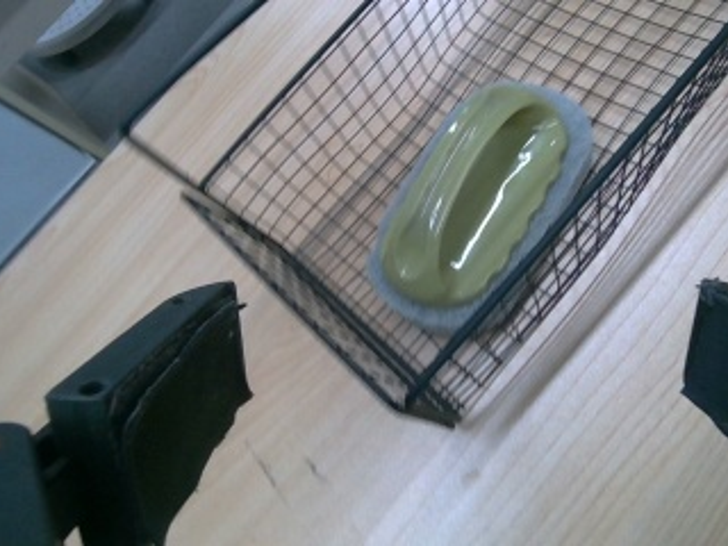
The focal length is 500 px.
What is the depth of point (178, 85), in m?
0.383
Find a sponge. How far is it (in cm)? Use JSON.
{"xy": [492, 185], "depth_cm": 22.0}
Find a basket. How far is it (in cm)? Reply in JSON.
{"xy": [638, 55], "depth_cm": 26.1}
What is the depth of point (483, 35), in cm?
30.1
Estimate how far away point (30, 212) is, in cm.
117.7
